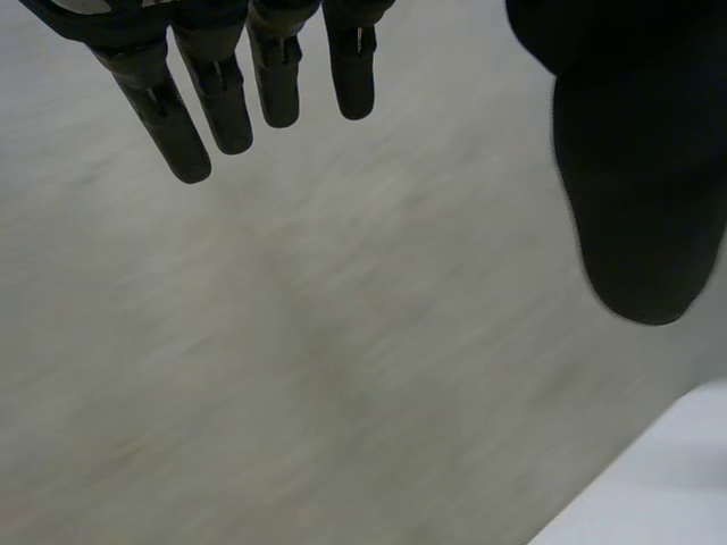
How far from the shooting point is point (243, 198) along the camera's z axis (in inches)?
27.14

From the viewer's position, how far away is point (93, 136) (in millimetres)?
646

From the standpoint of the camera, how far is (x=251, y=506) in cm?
57.1

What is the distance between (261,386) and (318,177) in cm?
34.5

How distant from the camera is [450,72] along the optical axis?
2.940ft

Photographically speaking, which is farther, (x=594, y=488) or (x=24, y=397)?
(x=594, y=488)

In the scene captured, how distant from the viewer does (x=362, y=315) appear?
692mm

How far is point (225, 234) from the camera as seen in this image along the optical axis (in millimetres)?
665

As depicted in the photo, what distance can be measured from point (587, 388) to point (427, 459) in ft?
1.083

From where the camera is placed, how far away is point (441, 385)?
0.697 metres

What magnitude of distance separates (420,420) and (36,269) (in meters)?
0.568

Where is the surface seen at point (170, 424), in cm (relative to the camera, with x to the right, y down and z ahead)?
(-24.9, 19.0, 57.1)

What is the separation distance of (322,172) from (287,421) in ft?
1.307

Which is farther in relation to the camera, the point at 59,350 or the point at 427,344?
the point at 427,344

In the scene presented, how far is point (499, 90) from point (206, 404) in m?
0.814

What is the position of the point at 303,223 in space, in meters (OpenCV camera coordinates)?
(-0.096, -0.084, 0.707)

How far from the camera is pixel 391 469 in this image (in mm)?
638

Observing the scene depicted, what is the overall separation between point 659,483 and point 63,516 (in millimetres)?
780

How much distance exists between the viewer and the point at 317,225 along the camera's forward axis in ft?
2.341

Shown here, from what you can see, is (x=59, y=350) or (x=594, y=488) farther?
(x=594, y=488)

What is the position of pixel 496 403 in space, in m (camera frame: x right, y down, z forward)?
(0.213, 0.205, 0.717)
